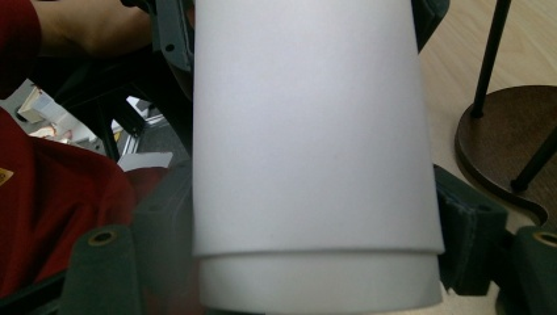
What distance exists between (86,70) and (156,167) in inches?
6.44

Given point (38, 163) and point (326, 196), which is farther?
point (38, 163)

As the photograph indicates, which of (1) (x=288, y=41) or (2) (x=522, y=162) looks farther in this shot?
(2) (x=522, y=162)

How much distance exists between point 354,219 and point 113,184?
31.5 cm

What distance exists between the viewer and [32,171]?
27.7cm

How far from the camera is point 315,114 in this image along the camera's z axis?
6.4 centimetres

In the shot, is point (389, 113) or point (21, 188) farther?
point (21, 188)

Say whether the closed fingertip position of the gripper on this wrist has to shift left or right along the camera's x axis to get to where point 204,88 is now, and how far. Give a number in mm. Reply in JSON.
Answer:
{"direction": "left", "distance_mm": 28}

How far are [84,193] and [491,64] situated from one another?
389 millimetres

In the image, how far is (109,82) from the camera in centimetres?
38.3

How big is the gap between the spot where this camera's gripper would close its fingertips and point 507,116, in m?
0.196

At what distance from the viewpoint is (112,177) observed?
0.321 m

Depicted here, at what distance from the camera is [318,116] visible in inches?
2.52

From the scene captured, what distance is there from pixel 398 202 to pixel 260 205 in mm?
31

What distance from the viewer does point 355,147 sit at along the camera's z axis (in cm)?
6.3

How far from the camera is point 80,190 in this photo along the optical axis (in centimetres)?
31.4

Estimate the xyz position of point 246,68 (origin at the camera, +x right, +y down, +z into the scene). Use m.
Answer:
(-0.008, -0.021, 0.068)

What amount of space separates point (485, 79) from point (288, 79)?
19.2cm

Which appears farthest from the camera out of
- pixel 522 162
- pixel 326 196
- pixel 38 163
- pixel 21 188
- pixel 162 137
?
pixel 162 137

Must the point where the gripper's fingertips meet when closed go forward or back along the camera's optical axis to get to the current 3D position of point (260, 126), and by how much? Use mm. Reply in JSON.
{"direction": "back", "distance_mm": 47}

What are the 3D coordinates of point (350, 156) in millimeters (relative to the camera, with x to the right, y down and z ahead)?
(16, 0, 63)

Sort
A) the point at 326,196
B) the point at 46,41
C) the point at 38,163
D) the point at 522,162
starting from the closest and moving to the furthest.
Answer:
the point at 326,196, the point at 522,162, the point at 38,163, the point at 46,41

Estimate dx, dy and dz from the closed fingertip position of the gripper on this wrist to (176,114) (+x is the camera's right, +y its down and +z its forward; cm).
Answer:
(-16.7, -7.3, 33.4)

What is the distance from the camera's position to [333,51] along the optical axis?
0.066m

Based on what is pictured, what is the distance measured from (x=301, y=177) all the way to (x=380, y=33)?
0.041m

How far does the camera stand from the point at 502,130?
20.7cm

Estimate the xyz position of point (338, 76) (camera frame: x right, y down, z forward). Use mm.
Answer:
(14, -18, 65)
